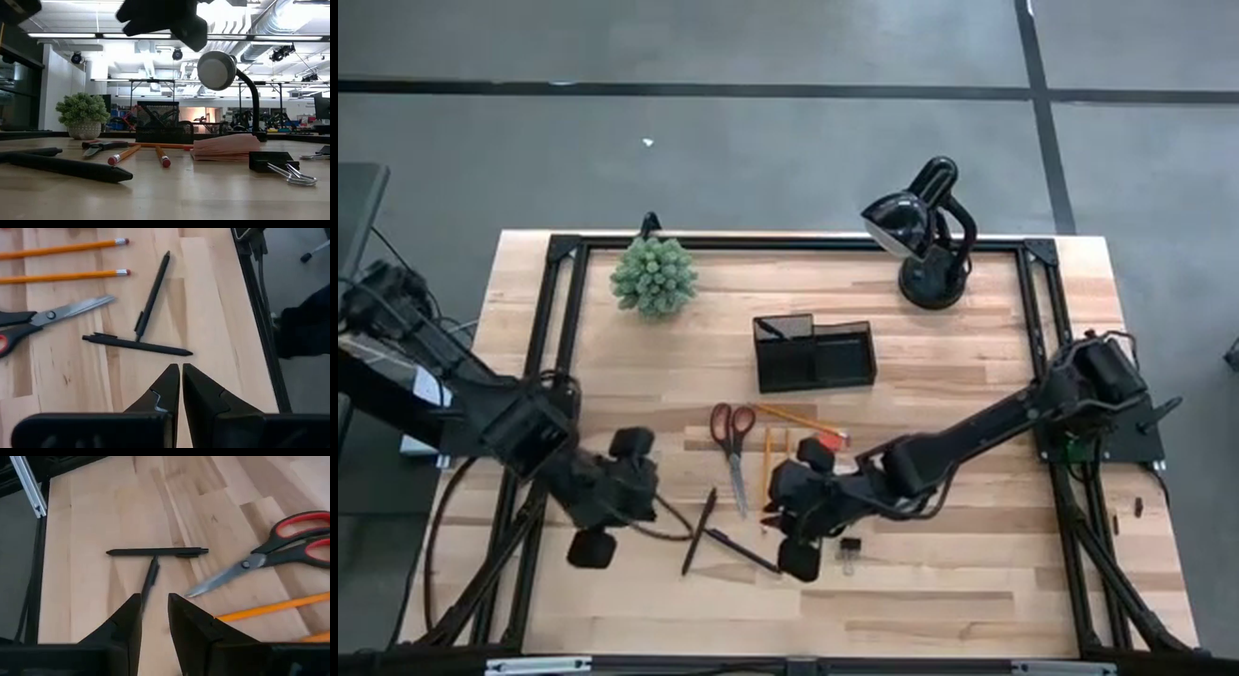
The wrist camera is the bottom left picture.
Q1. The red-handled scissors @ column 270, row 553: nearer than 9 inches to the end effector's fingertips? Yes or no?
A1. Yes.

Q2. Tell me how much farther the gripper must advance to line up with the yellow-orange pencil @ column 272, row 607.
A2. About 0.085 metres along the axis.

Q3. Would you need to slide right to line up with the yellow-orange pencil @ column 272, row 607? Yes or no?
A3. Yes.

